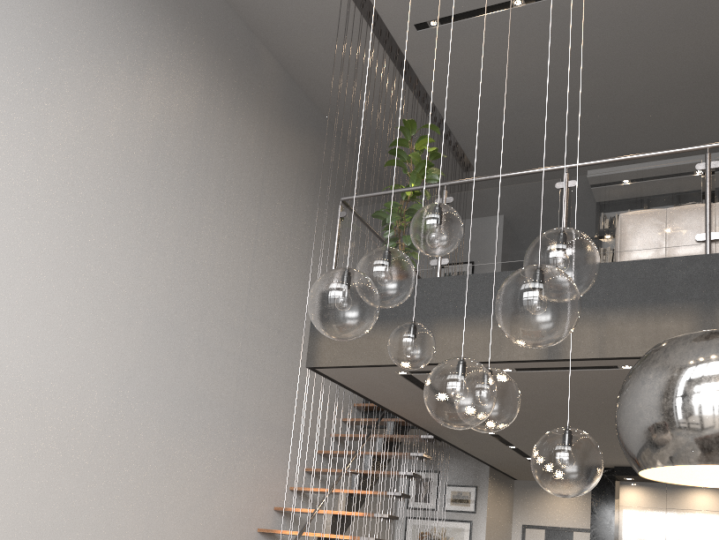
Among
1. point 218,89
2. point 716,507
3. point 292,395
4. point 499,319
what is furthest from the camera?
point 716,507

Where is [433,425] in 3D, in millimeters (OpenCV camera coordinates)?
(692, 1441, 7072)

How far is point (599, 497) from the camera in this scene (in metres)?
8.37

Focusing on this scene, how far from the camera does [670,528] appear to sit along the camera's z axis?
8.25m

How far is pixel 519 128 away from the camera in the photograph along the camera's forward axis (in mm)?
8527

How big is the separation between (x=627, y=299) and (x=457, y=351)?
107 cm

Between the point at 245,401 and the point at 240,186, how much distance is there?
6.27 ft

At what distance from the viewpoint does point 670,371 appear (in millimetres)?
1075

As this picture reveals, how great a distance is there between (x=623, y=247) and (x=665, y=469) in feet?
12.5

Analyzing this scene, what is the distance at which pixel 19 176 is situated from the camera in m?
4.86

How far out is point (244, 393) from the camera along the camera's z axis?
6.77m

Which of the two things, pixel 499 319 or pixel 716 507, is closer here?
pixel 499 319

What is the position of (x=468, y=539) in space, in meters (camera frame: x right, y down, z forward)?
(1.32, 3.24, 8.98)

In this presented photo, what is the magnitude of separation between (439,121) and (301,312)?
254 centimetres

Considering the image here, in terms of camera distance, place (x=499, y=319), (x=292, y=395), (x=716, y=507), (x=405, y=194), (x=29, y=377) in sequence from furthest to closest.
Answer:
(x=716, y=507) → (x=292, y=395) → (x=405, y=194) → (x=29, y=377) → (x=499, y=319)

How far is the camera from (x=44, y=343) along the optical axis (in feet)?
15.9

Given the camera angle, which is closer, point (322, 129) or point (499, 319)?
point (499, 319)

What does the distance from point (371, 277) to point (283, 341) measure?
4.83 metres

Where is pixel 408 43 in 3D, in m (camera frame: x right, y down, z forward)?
(0.44, -2.01, 7.44)

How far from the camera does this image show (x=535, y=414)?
244 inches

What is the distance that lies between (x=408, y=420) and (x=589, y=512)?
13.4 feet

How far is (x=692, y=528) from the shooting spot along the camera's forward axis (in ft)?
26.7

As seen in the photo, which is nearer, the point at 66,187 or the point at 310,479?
the point at 66,187
